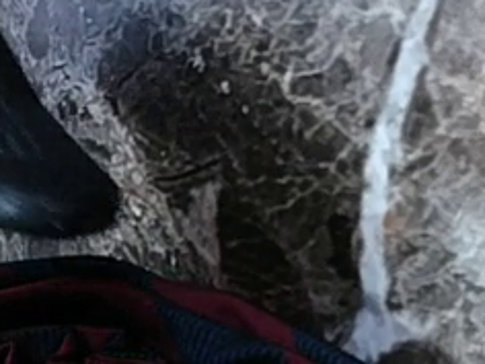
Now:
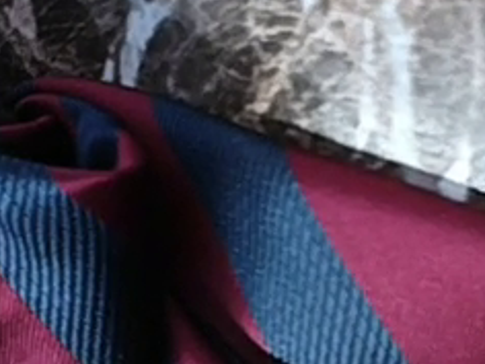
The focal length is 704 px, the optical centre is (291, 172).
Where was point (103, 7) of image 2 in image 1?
[323, 284]
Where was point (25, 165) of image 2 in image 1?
moved
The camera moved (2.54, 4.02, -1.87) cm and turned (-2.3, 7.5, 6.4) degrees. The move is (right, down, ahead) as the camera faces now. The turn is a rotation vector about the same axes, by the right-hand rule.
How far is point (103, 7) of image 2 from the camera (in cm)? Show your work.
In image 1: (323, 284)
Lens distortion: too large to triangulate
Estimated depth ≈ 11.6 cm
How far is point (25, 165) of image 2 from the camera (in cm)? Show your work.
In image 1: it moved, so can't triangulate
Estimated depth ≈ 8.6 cm
